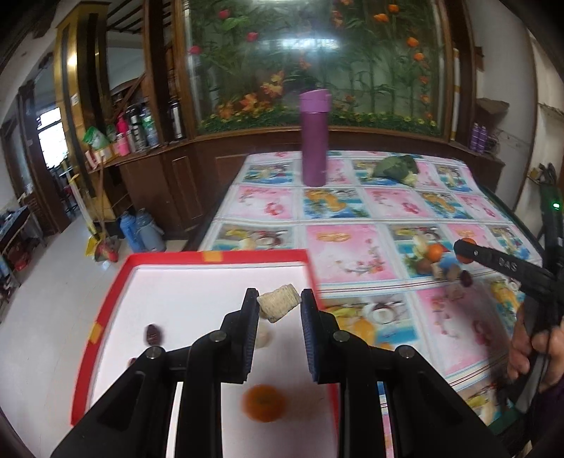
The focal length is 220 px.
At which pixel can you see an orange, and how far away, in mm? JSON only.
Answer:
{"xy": [436, 252], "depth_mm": 261}

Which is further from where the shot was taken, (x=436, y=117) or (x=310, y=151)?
(x=436, y=117)

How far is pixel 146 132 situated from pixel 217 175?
0.702 meters

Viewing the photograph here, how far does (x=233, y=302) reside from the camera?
24.5 centimetres

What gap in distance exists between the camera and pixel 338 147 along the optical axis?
1242mm

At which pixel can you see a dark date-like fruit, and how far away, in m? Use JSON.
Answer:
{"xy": [153, 334], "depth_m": 0.186}

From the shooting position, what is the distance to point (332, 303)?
0.248m

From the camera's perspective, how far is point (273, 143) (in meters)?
1.263

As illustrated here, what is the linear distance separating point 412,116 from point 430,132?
17.4 centimetres

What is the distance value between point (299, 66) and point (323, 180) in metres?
1.042

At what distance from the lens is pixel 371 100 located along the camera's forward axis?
44.18 inches

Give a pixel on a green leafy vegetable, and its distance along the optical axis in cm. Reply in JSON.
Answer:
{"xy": [397, 168], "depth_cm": 48.5}

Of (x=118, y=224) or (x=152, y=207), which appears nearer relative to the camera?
(x=152, y=207)

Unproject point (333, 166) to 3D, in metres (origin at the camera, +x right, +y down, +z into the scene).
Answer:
(0.148, -0.202, 0.570)

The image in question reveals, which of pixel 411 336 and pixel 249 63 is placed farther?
pixel 249 63

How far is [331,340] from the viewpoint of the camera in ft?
0.250

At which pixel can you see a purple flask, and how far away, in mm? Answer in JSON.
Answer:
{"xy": [314, 137], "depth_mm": 422}

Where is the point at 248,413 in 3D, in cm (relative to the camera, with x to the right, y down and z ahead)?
(-2.5, 14.3, 13.4)

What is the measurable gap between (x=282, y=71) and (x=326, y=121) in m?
0.991

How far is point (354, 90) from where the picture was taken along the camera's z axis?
43.15 inches

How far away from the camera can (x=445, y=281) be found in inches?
9.74

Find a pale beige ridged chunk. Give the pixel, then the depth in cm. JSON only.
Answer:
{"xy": [279, 307], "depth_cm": 11.5}
